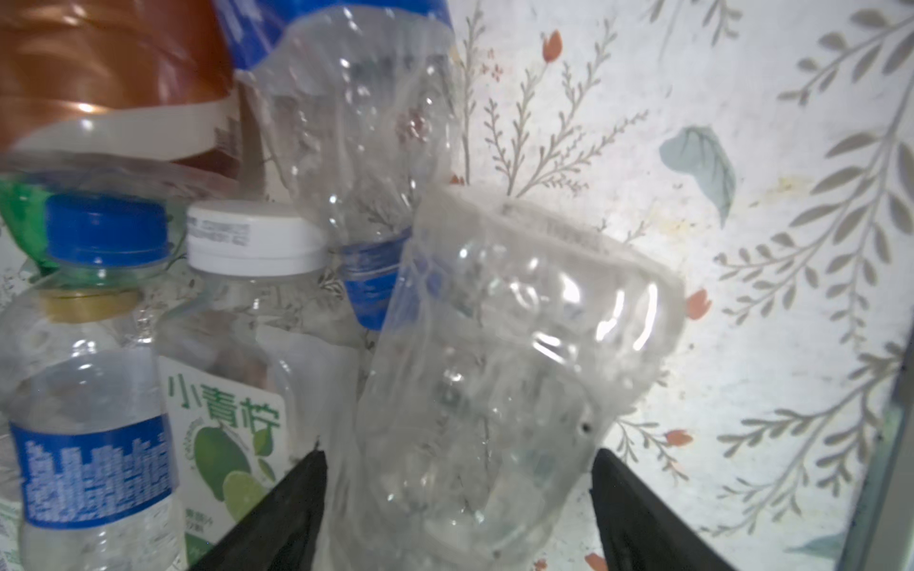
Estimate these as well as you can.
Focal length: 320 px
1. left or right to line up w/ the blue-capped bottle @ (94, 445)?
The blue-capped bottle @ (94, 445)? left.
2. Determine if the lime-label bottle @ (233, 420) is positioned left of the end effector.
Yes
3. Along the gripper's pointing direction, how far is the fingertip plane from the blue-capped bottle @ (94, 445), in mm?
The blue-capped bottle @ (94, 445): 16 millimeters.
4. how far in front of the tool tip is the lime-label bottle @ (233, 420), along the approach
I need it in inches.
Approximately 0.5 inches.
